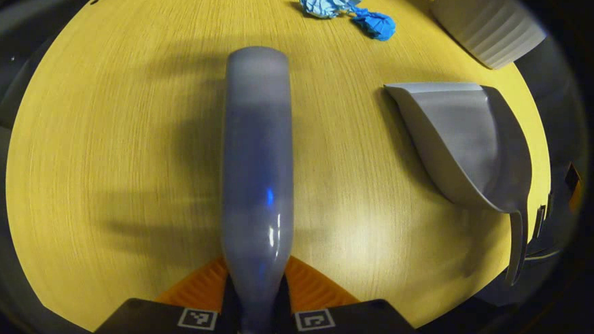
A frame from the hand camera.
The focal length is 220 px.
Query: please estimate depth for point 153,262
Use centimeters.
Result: 11.5 cm
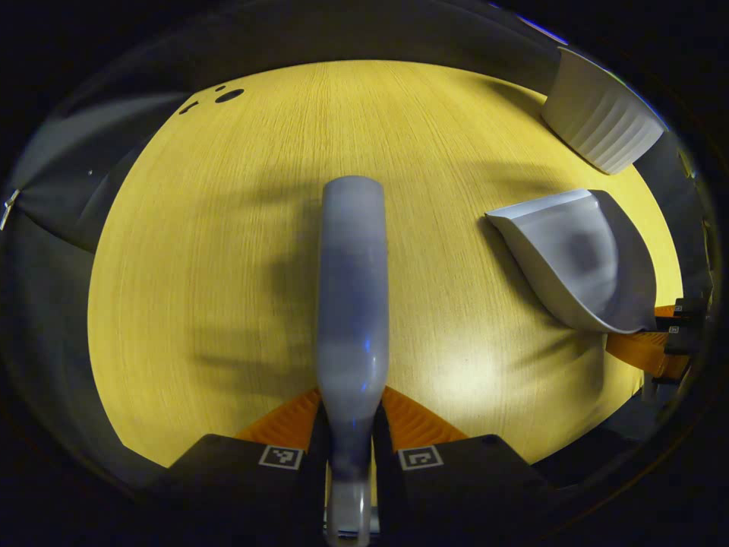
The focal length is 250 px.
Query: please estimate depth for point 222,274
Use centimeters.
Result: 17.3 cm
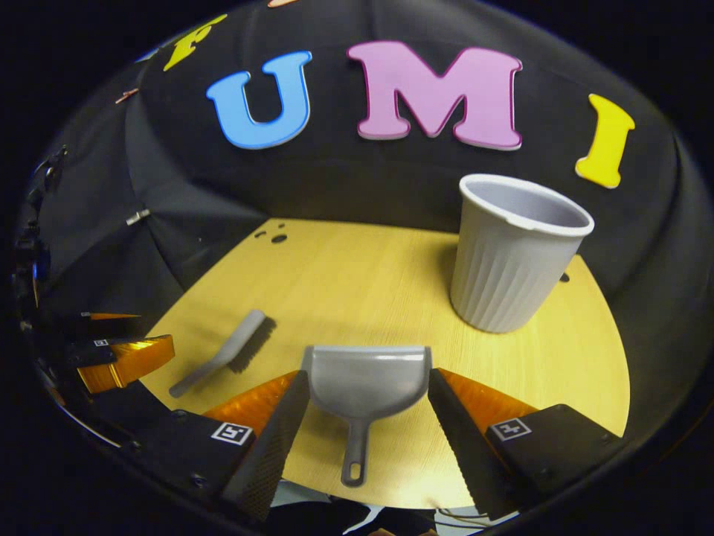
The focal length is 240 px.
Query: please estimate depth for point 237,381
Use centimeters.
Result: 35.2 cm
